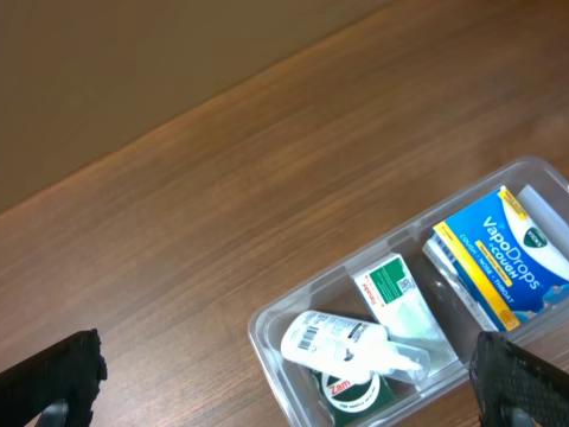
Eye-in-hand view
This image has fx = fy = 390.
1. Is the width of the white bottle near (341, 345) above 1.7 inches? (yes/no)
Yes.
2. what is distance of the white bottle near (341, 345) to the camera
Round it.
35 centimeters.
